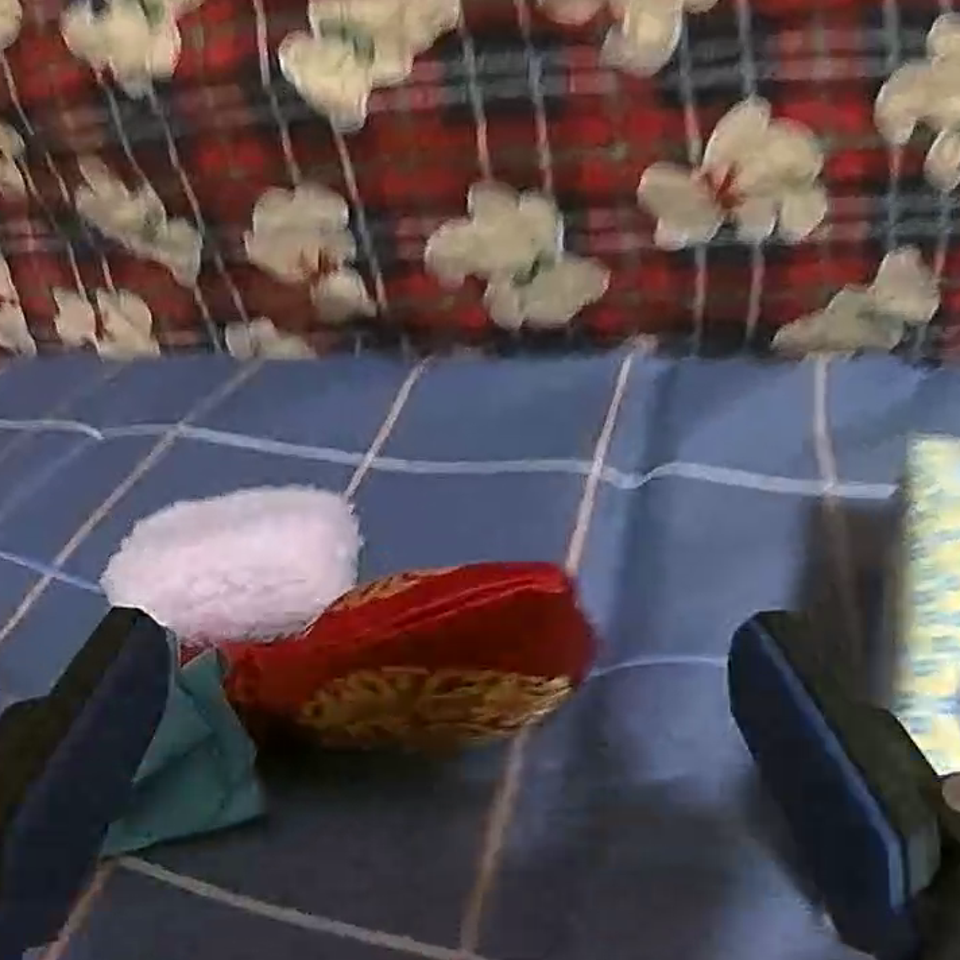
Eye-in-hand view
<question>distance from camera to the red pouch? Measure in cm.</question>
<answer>Close to 16 centimetres.</answer>
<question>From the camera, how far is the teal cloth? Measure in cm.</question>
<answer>Roughly 17 centimetres from the viewpoint.</answer>
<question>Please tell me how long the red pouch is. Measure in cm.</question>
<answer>Approximately 8 centimetres.</answer>
